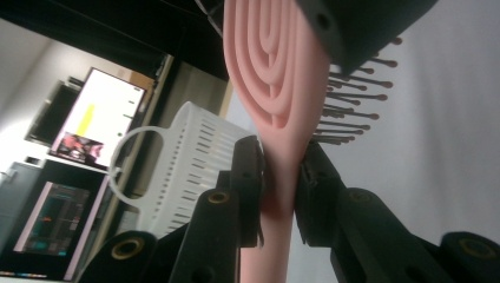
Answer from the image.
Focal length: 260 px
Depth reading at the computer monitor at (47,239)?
Somewhere near 54.3 inches.

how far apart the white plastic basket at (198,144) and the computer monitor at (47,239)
roughly 65.2 inches

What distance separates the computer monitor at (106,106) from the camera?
The depth is 64.2 inches.

